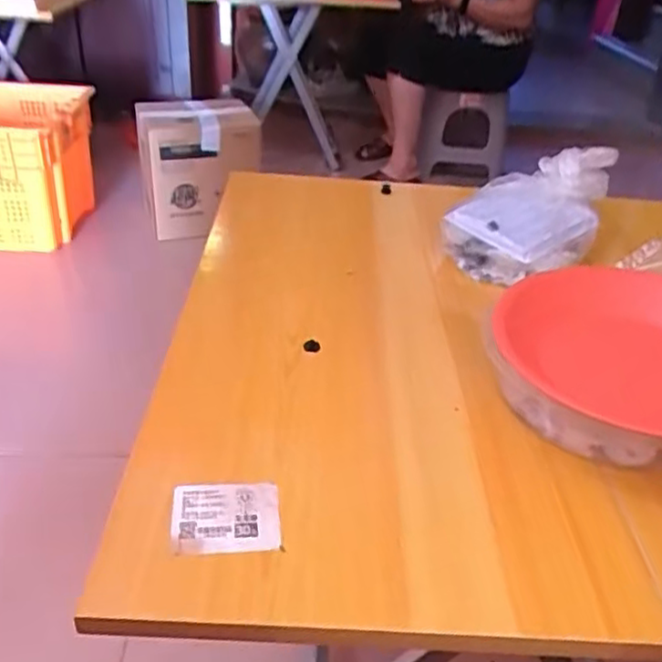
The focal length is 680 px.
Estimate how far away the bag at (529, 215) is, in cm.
68.8
